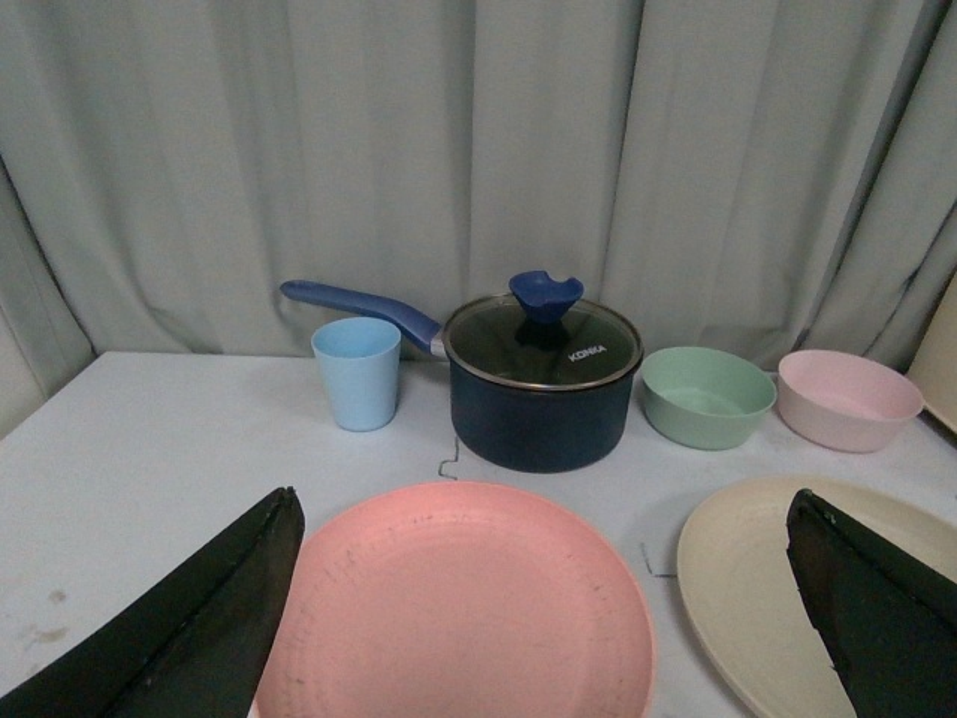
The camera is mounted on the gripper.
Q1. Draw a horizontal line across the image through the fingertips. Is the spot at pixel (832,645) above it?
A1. no

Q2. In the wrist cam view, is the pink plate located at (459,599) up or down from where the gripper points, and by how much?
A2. down by 25.6 cm

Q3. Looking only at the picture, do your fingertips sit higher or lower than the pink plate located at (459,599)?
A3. higher

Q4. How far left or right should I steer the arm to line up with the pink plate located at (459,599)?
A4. left by 2.0 cm

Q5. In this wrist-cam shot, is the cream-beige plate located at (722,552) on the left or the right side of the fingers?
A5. right

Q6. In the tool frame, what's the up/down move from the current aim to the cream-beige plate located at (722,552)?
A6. down by 25.0 cm

